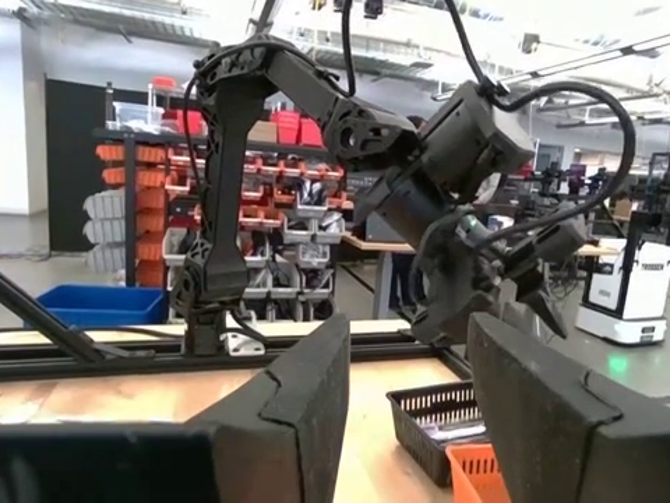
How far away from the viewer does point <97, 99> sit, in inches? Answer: Somewhere near 153.9in.
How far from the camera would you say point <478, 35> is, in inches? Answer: 184.5in from the camera.
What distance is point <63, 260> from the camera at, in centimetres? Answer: It's about 400.4cm away.
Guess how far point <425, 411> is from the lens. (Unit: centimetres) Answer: About 50.8cm from the camera.
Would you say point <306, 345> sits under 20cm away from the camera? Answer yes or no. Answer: Yes.
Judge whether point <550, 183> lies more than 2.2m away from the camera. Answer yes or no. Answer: Yes.
